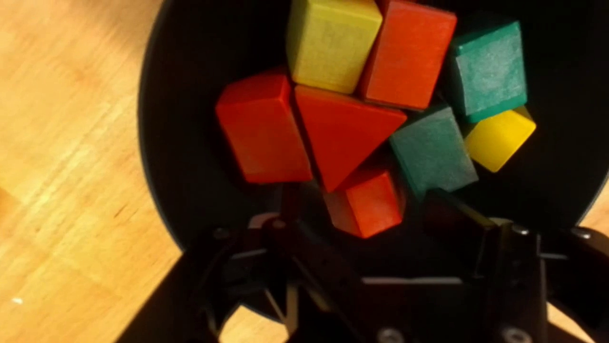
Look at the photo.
Q: What's the distance from my viewpoint to the smaller yellow block at pixel column 499, row 138? A rough figure will do. Tell me briefly.
A: Maybe 0.15 m.
Q: For a two-finger grasp, how wide is the smaller yellow block at pixel column 499, row 138? A rough figure will do. Tell me briefly.
A: 0.02 m, roughly.
Q: What's the distance from my viewpoint to the red triangle at pixel column 345, row 131? A rough figure will do. Tell me briefly.
A: Maybe 0.13 m.
Q: camera to the small red block at pixel column 373, row 205 distance pls
A rough figure will do. Tell me briefly.
A: Close to 0.15 m.
